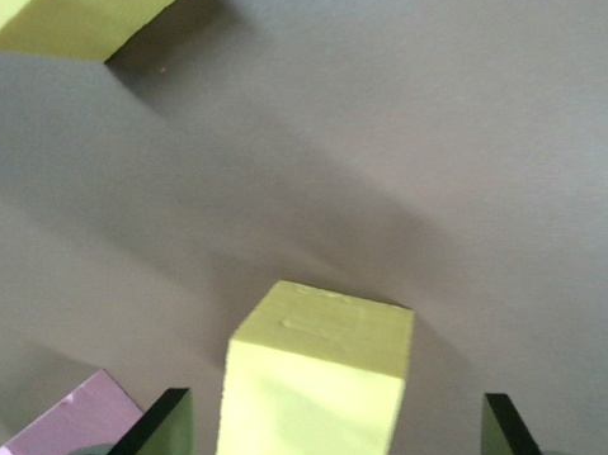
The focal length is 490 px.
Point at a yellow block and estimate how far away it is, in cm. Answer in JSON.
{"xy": [316, 356], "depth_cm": 17.2}
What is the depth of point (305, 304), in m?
0.208
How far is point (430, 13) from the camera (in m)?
0.190
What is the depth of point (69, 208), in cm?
23.5
